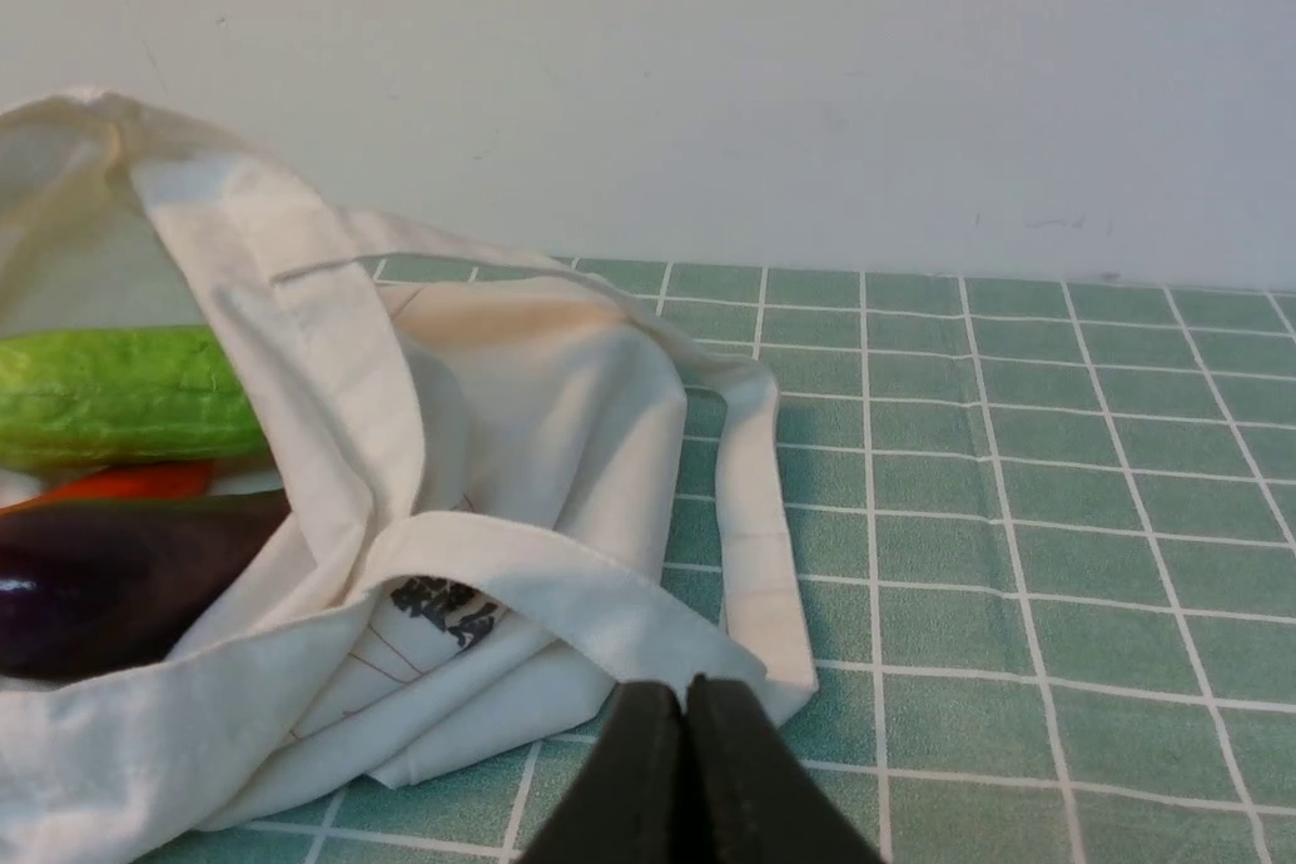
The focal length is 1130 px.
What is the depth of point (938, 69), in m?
0.477
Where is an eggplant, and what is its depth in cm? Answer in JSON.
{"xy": [79, 580], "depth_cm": 27.8}
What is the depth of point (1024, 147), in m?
0.492
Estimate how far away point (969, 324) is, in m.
0.490
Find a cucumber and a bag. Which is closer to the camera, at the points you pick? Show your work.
Cucumber: at (85, 396), depth ≈ 32.8 cm
Bag: at (436, 621), depth ≈ 28.7 cm
Comparison: 28.7 < 32.8
Answer: bag
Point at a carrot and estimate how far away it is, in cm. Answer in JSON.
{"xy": [152, 480], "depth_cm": 35.1}
